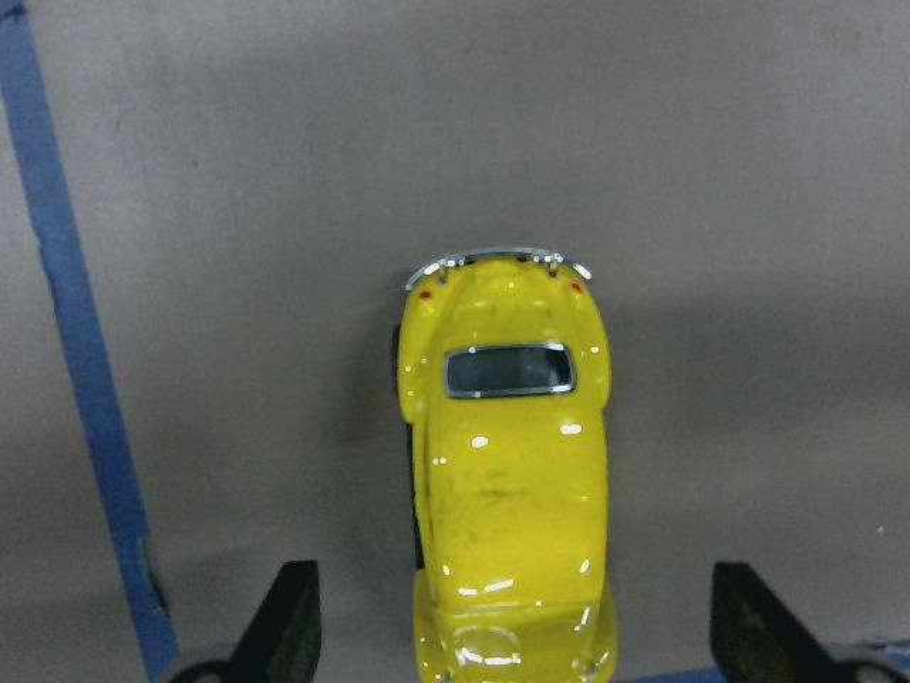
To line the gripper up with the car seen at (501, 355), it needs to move 0.4cm left.
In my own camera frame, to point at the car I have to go up.
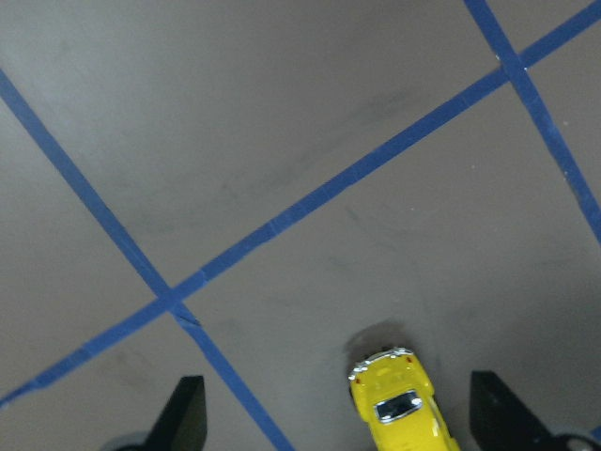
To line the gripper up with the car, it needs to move 3.9cm right.
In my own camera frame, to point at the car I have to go down.
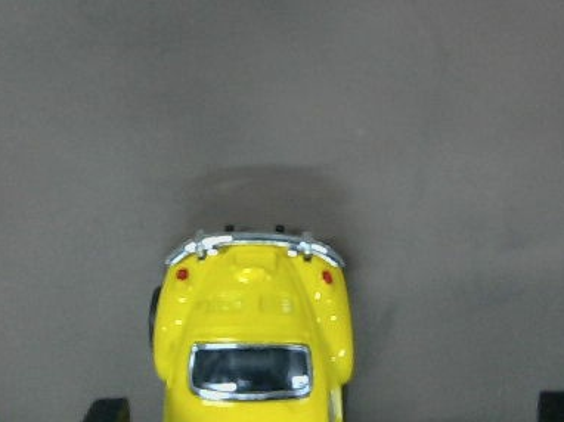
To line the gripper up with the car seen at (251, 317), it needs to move 1.7cm left.
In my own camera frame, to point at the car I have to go up.
